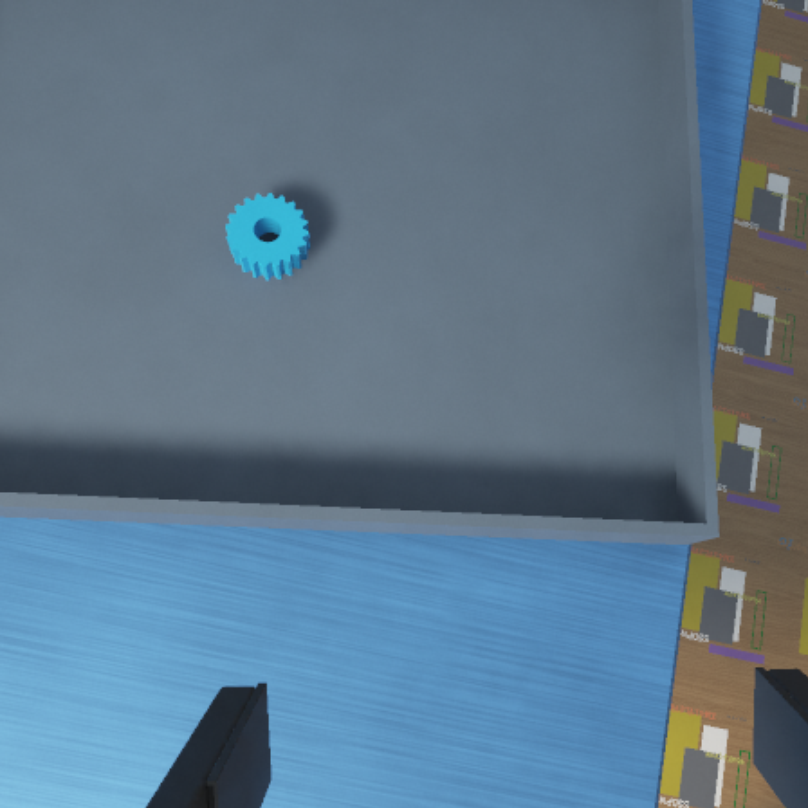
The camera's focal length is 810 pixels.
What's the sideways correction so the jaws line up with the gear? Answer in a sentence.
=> In the left-right direction, the gear is displaced from the claw by 77 millimeters to the left.
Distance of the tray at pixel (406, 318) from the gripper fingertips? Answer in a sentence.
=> The tray is located 195 millimeters from the end effector's fingertips.
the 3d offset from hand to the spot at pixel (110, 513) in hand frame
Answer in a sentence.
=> Expressed in the hand's own frame, the displacement to the spot at pixel (110, 513) is 115 millimeters to the left, 8 millimeters up and 126 millimeters forward.
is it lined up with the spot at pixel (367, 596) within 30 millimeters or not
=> No
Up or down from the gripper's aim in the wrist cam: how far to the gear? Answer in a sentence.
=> The TCP, moving up or down in the tool frame to center on the gear, needs to go 103 millimeters up.
